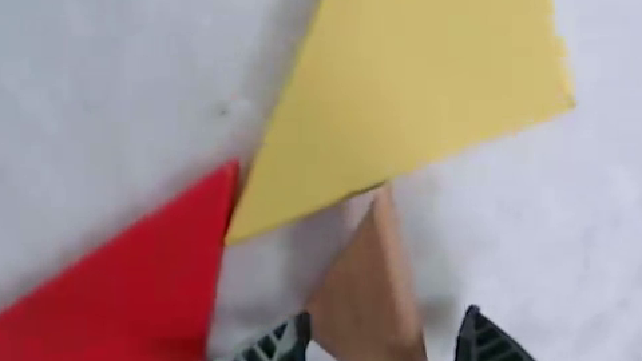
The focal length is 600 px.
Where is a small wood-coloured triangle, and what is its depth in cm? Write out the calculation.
Pixel: (376, 297)
Edges: (312, 330), (416, 309)
Apparent size = sqrt((416 - 312)**2 + (330 - 309)**2) = 106 px
True size ~ 2.1 cm
Distance from the camera = focal length * true size / apparent size = 600 * 2.1 / 106 = 11.9 cm
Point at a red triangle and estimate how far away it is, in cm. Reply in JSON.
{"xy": [74, 348], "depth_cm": 10.8}
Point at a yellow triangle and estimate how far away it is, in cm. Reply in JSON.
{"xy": [435, 54], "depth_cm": 9.9}
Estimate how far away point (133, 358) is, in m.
0.110
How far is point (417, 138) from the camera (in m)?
0.103
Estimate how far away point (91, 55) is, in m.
0.104
